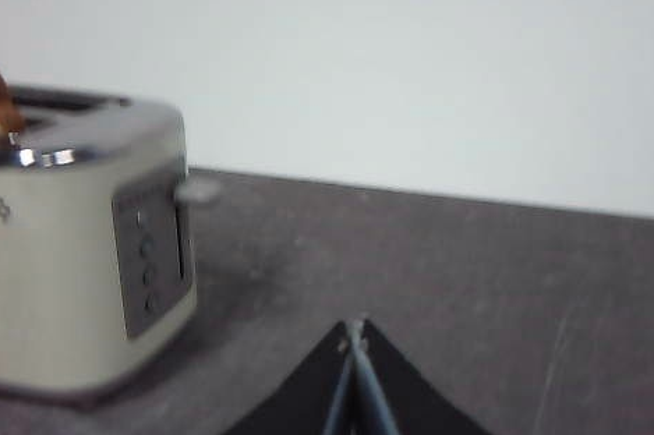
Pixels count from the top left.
the toaster left or right of hand ... left
the toaster forward offset from the fingertips along the tool axis ... 22.5 cm
